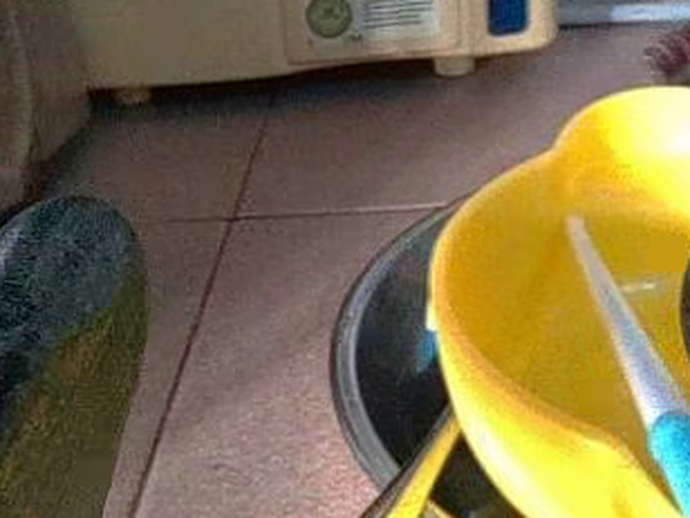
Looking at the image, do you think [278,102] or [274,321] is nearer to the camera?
[274,321]

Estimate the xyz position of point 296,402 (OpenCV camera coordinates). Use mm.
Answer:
(-13, 38, 240)

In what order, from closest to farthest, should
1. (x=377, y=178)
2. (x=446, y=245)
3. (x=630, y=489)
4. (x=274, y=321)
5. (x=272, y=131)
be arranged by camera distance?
(x=630, y=489)
(x=446, y=245)
(x=274, y=321)
(x=377, y=178)
(x=272, y=131)

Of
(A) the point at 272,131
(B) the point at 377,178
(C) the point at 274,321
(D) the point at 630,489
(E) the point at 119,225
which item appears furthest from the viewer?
(A) the point at 272,131

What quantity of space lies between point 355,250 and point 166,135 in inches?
5.40

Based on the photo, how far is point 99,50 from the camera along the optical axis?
1.307 ft

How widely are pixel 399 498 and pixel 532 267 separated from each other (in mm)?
71

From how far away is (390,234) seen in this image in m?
0.32

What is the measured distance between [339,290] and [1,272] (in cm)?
20.5

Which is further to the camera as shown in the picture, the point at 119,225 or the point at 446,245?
the point at 446,245

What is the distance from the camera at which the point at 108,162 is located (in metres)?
0.38

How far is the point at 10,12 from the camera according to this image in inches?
12.67

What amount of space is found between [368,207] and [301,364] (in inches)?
3.85

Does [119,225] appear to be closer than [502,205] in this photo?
Yes

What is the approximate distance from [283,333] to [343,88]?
7.85 inches

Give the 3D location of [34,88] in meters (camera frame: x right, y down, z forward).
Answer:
(-0.117, -0.065, 0.342)

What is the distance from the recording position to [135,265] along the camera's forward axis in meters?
0.10

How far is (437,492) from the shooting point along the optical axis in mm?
173

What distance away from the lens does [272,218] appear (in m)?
0.33

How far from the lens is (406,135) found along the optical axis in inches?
15.28

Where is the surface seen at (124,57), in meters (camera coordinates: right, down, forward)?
(-0.097, -0.090, 0.399)

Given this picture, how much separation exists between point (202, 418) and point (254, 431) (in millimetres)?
16

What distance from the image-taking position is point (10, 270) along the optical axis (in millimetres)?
83
